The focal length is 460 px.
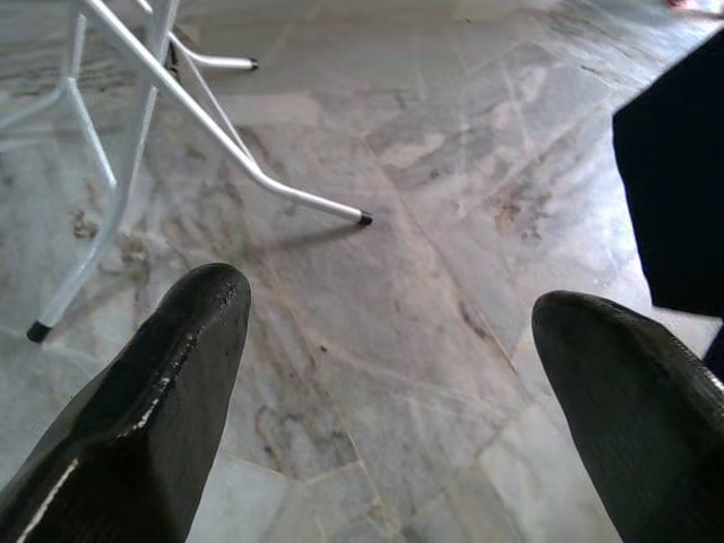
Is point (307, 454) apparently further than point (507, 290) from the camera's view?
No

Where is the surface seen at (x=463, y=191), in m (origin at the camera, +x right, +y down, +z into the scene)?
(0.218, -0.181, 1.041)

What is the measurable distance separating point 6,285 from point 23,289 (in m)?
0.030

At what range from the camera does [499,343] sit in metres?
0.848

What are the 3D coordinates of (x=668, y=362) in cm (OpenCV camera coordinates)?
(4.3, 1.3, 6.6)

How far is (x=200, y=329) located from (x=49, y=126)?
1.163 metres

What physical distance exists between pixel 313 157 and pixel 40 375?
0.657 metres

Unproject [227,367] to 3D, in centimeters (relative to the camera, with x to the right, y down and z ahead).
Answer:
(-2.6, 1.8, 8.7)

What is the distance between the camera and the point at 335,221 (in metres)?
0.944

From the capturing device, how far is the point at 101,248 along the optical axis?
0.740 meters

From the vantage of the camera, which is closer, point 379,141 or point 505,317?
point 505,317

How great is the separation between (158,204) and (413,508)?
722mm

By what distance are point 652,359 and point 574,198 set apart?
112.3 centimetres

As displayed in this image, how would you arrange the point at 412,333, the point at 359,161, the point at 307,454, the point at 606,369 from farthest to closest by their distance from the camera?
the point at 359,161 > the point at 412,333 > the point at 307,454 > the point at 606,369

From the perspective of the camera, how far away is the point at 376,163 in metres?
1.050

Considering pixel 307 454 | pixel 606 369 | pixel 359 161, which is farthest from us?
pixel 359 161

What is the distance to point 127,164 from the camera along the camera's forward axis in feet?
2.192

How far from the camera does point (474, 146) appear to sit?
3.700 feet

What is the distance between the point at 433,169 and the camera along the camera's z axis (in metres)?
1.066

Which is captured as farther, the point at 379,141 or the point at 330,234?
the point at 379,141

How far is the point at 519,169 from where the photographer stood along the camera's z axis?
1107 millimetres

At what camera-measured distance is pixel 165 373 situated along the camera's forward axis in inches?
2.42

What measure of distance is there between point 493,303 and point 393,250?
0.731 ft
